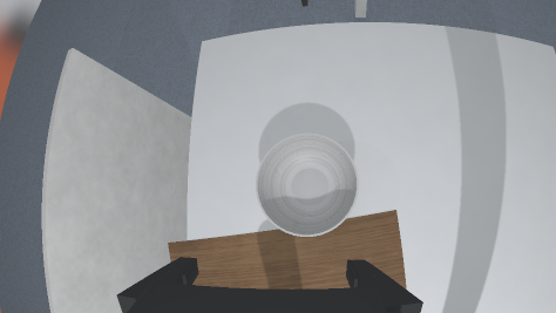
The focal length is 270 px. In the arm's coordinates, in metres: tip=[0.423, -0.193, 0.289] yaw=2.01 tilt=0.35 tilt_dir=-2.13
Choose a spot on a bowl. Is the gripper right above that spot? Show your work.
Bowl: pixel (306, 184)
Spot straight below the gripper: (317, 230)
Error right in the picture ~ -0.021 m
Error up in the picture ~ 0.071 m
Picture right, in the arm's axes = (cos(yaw), sin(yaw)) = (cos(2.01), sin(2.01)) = (-0.425, 0.905)
Picture up, in the arm's axes = (-sin(yaw), cos(yaw)) = (-0.905, -0.425)
Move = error right * picture right + error up * picture up = -0.021 * (-0.425, 0.905) + 0.071 * (-0.905, -0.425) = (-0.055, -0.049) m
New position = tip + move = (0.423, -0.193) + (-0.055, -0.049) = (0.368, -0.242) m
Length of the move = sqrt((-0.055)**2 + (-0.049)**2) = 0.074 m
Lined up (within 0.02 m)? 0.074 >= 0.02, so no
